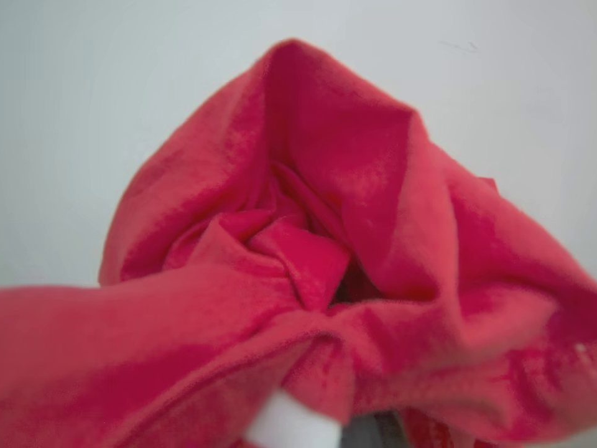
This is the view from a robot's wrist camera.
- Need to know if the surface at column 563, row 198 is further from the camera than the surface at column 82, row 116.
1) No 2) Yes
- 2
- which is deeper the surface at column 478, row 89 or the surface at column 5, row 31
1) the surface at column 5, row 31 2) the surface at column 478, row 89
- 2
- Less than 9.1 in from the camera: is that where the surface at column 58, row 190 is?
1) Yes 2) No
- 2
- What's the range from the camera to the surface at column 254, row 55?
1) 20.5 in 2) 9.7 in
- 1
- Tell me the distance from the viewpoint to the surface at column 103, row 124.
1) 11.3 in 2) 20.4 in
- 2
